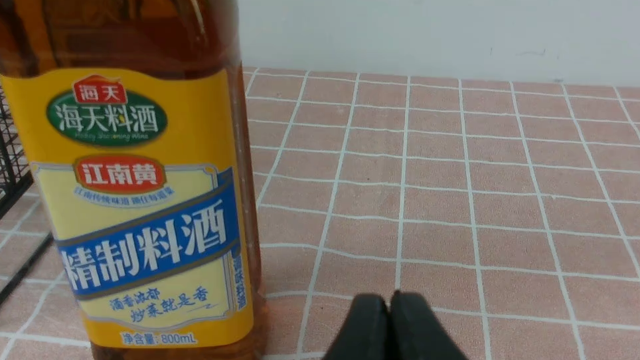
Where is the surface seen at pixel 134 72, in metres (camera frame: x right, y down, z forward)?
(-0.059, -0.034, 0.199)

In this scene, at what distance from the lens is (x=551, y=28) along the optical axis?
0.556 metres

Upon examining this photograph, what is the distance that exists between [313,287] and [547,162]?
230 mm

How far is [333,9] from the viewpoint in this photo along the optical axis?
0.579 meters

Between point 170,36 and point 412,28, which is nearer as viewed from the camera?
point 170,36

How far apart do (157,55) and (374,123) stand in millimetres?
350

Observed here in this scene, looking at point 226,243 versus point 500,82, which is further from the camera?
point 500,82

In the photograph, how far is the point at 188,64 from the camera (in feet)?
0.659

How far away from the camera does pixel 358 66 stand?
0.612 meters

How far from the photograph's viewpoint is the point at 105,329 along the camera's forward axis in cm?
26.9

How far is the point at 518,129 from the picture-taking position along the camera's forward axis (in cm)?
51.8

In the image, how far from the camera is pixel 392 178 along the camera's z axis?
461 mm

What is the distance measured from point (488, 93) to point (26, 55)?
0.459m

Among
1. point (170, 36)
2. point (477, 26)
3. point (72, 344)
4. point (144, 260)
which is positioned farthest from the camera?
point (477, 26)

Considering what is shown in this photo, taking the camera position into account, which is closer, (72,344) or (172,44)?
(172,44)

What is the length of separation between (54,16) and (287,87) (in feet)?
1.341

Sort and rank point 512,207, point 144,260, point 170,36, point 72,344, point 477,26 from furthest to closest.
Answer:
point 477,26
point 512,207
point 72,344
point 144,260
point 170,36

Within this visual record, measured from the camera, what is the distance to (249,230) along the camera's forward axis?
0.266 m

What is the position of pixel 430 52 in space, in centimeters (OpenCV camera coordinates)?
(10.9, -12.7, 59.0)

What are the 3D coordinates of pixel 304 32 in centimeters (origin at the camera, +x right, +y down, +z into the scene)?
(-1.5, -14.5, 59.9)

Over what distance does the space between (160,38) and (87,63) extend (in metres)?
0.024

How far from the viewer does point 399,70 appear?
0.608 meters

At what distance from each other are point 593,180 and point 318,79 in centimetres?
28.2
